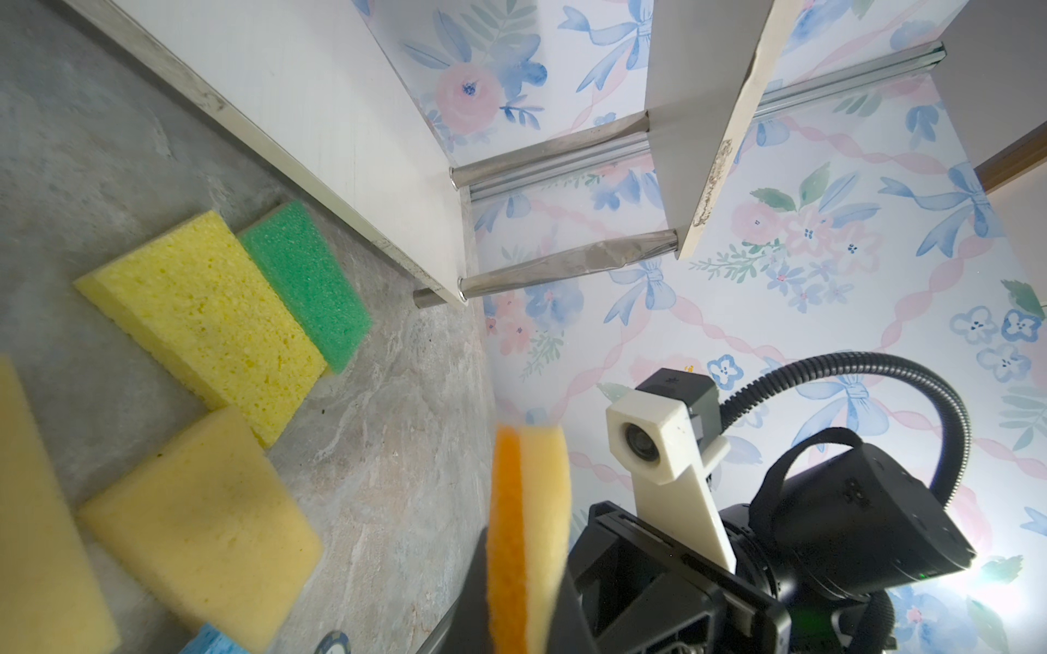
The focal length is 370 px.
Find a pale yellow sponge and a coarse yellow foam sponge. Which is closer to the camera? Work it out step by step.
Pale yellow sponge: at (187, 294), depth ≈ 20.1 cm
Coarse yellow foam sponge: at (529, 530), depth ≈ 7.5 cm
Compare the depths: 7.5 < 20.1
Answer: coarse yellow foam sponge
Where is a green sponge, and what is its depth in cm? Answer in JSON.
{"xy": [285, 243], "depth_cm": 26.8}
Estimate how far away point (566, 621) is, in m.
0.063
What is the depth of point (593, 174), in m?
0.862
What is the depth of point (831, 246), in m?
0.707
